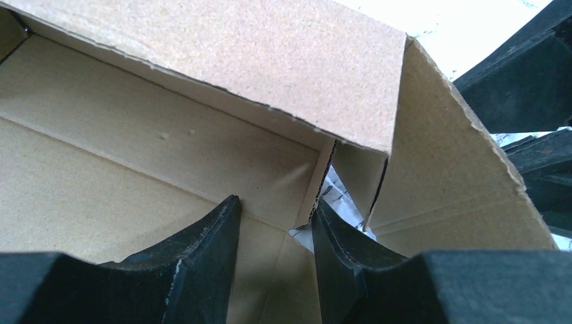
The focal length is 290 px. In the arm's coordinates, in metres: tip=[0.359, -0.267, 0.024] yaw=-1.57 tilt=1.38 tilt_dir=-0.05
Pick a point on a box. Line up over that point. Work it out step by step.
Box: pixel (179, 104)
Going straight down, the gripper lands at: (274, 202)
Gap right in the image: about -0.055 m
Gap up in the image: about 0.054 m
Image right, in the arm's axes = (cos(yaw), sin(yaw)) = (cos(-1.57), sin(-1.57)) = (0.001, -1.000)
Image up, in the arm's axes = (-sin(yaw), cos(yaw)) = (1.000, 0.001)
Move = gap right * image right + gap up * image up = -0.055 * (0.001, -1.000) + 0.054 * (1.000, 0.001) = (0.054, 0.055) m
Target = tip + move = (0.359, -0.267) + (0.054, 0.055) = (0.413, -0.212) m
Distance to move = sqrt(0.054^2 + 0.055^2) = 0.077 m
Lined up before the move (within 0.02 m)? 0.077 >= 0.02, so no
